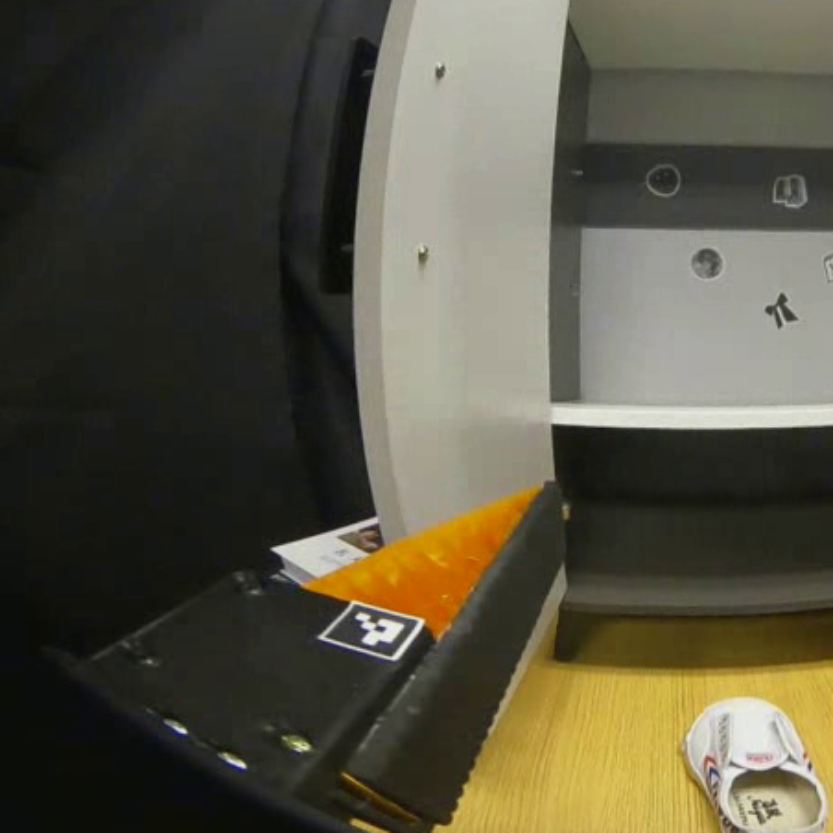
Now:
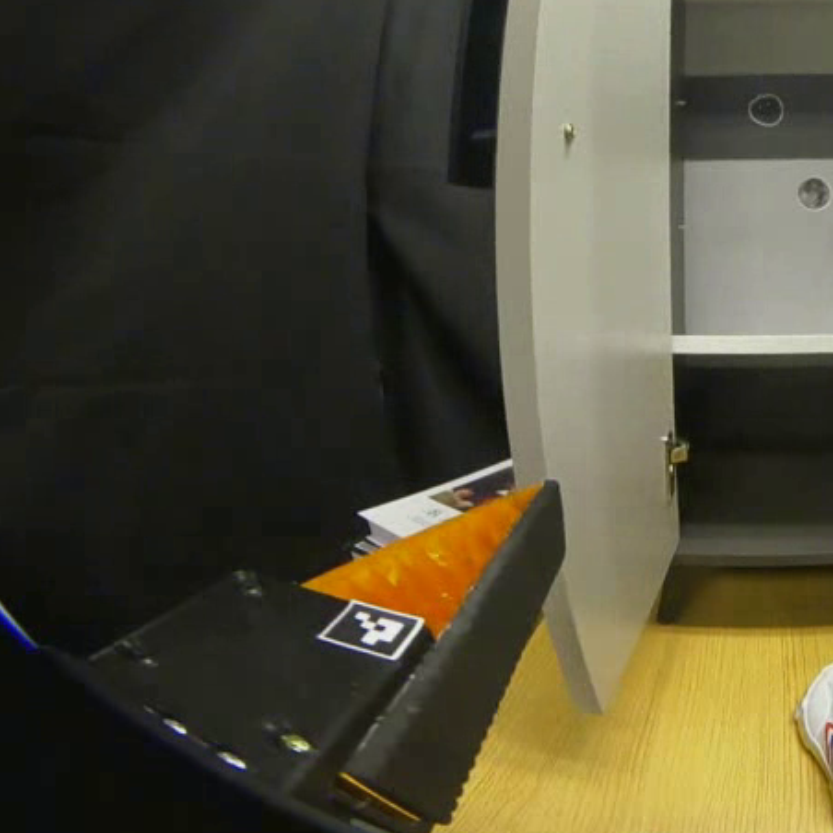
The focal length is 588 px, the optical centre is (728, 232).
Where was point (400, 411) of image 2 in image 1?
[311, 451]
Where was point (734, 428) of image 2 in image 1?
[618, 490]
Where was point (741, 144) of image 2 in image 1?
[637, 213]
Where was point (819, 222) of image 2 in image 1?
[710, 292]
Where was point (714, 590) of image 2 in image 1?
[605, 632]
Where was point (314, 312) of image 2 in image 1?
[229, 352]
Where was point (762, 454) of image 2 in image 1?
[650, 511]
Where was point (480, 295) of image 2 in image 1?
hidden
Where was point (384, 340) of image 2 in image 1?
[295, 381]
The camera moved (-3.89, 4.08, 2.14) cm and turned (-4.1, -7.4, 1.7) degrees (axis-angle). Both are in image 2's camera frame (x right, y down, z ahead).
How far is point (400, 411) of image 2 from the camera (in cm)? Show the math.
Match in image 1: (311, 451)
Lens distortion: too large to triangulate
Depth by eye ~ 84.3 cm
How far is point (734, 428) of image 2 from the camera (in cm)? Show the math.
Match in image 1: (618, 490)
Lens distortion: too large to triangulate
Depth by eye ~ 65.5 cm
